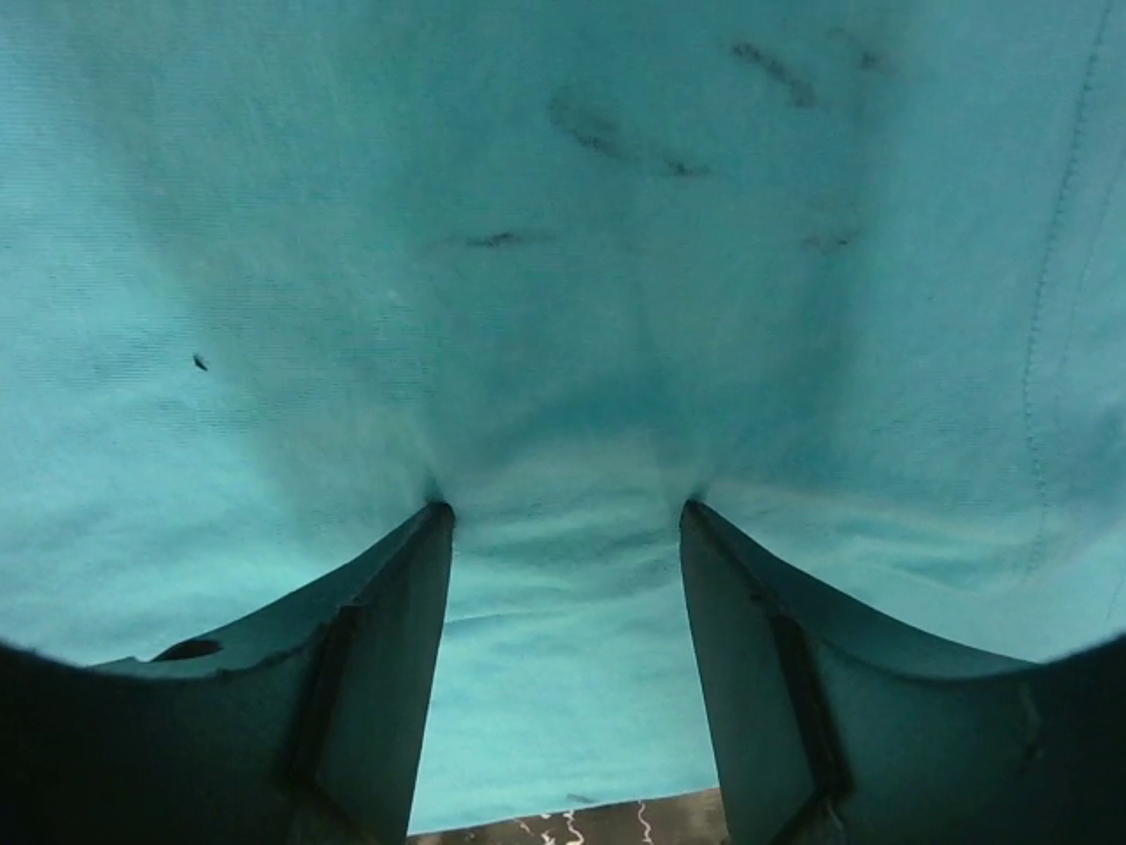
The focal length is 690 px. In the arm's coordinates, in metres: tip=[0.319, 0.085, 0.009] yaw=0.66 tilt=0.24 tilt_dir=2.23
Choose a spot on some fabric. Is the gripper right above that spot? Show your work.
Fabric: pixel (569, 268)
Going straight down, the gripper lands at: (562, 513)
Error right in the image ≈ 0.002 m
Error up in the image ≈ 0.057 m
Image right, in the arm's axes = (cos(yaw), sin(yaw)) = (cos(0.66), sin(0.66)) = (0.790, 0.613)
Image up, in the arm's axes = (-sin(yaw), cos(yaw)) = (-0.613, 0.790)
Move = error right × image right + error up × image up = 0.002 × (0.790, 0.613) + 0.057 × (-0.613, 0.790) = (-0.033, 0.046) m
Target = tip + move = (0.319, 0.085) + (-0.033, 0.046) = (0.286, 0.131) m
Length of the move = √((-0.033)² + 0.046²) = 0.057 m
Lined up (within 0.02 m)? 0.057 ≥ 0.02, so no
